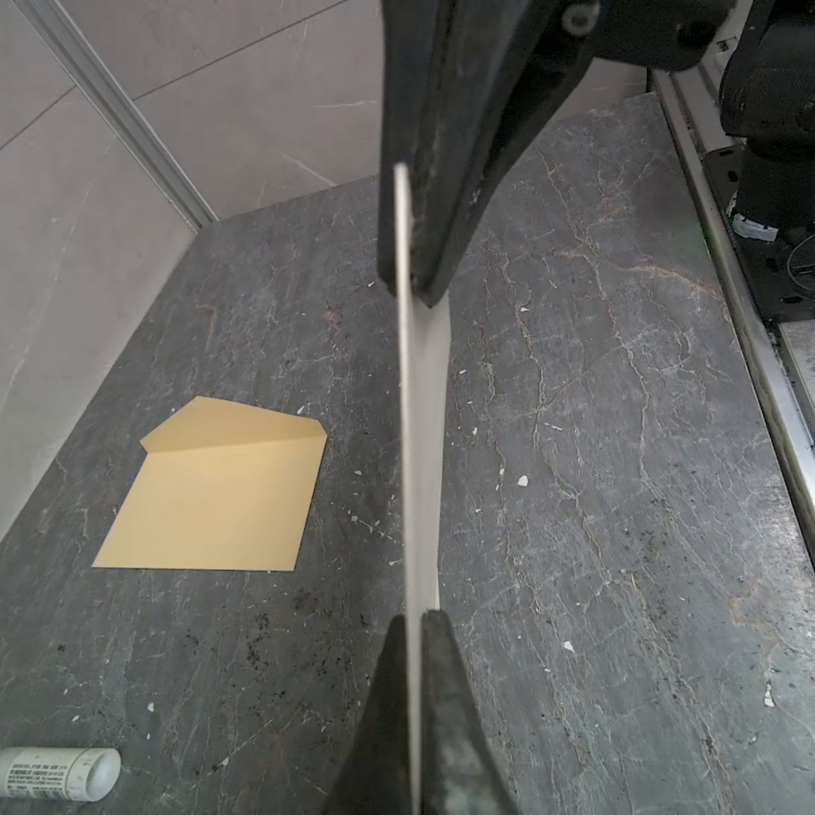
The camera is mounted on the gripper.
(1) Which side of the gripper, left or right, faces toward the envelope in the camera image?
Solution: Left.
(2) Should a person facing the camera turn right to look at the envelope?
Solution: Yes.
